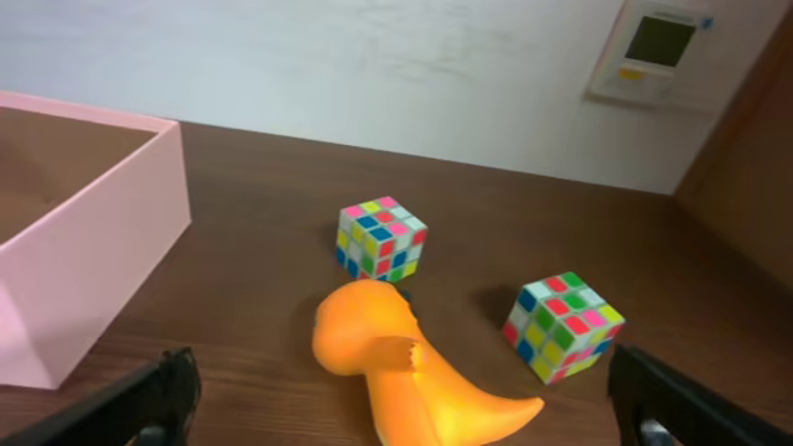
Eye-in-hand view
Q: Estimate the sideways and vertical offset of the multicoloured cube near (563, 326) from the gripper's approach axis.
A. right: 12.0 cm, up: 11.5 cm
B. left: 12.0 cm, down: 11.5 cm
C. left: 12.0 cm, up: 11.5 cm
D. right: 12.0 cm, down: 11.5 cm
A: D
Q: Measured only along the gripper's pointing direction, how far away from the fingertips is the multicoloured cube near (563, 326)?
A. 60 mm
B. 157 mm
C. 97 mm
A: B
